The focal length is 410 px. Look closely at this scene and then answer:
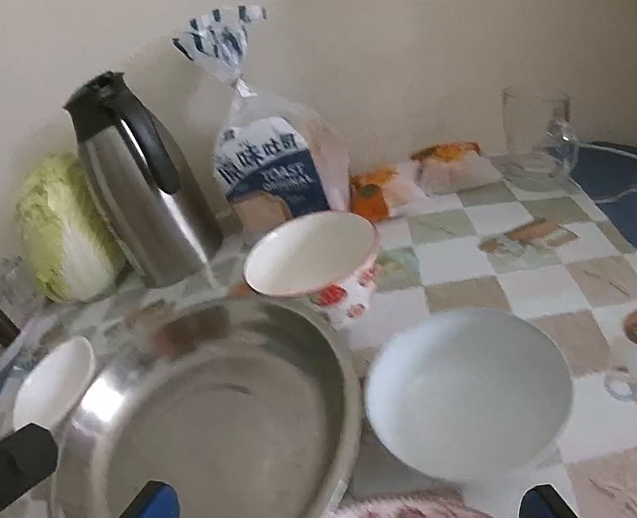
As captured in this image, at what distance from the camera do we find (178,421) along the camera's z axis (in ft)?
0.893

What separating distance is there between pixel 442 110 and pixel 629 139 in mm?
313

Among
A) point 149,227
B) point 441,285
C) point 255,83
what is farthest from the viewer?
point 255,83

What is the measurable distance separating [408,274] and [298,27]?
354mm

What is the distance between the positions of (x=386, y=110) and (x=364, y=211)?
7.00 inches

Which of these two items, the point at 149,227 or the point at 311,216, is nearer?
the point at 311,216

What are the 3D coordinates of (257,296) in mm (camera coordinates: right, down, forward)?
(-45, 27, 304)

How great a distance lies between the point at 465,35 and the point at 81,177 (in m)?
0.525

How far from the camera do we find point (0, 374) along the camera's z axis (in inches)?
19.39

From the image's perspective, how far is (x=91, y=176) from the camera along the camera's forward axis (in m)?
0.438

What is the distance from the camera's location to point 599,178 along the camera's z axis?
428 millimetres

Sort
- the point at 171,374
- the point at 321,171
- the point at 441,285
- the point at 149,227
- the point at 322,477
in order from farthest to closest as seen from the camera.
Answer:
the point at 149,227
the point at 321,171
the point at 441,285
the point at 171,374
the point at 322,477

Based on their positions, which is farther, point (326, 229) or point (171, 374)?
point (326, 229)

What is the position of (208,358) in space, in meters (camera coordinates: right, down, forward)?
(-0.088, 0.076, 0.311)

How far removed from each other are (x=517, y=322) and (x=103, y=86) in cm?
46.5

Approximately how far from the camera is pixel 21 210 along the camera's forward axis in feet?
1.451

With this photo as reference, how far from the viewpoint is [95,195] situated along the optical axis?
449 millimetres

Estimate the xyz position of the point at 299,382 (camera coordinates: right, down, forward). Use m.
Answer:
(-0.013, 0.081, 0.262)

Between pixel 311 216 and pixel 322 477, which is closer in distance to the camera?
pixel 322 477

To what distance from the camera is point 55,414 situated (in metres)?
0.343

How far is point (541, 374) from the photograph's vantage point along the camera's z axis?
7.97 inches

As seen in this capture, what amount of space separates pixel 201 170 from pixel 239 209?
6.67 inches

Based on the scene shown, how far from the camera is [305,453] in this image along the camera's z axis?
0.218 m
